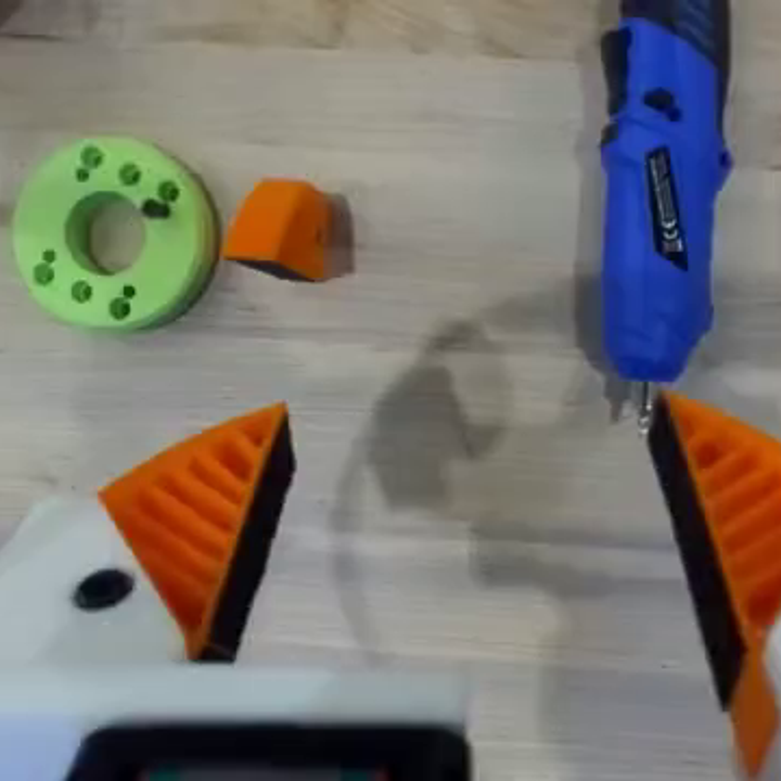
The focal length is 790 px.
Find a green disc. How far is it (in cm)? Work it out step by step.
Position in the image: (100, 172)
Opposite edges: (114, 137), (114, 328)
Span in the image = 328 - 137 = 191 px
Physical span ≈ 8.6 cm
Depth = focal length * physical span / span in the image = 790 * 8.6 / 191 = 35.6 cm
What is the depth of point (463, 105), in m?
0.369
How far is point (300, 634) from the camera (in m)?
0.381
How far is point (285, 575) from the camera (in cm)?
38.0
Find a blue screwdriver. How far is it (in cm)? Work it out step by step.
Position in the image: (664, 150)
Opposite edges: (606, 215), (714, 215)
Span in the image = 714 - 606 = 108 px
Physical span ≈ 4.5 cm
Depth = focal length * physical span / span in the image = 790 * 4.5 / 108 = 32.9 cm
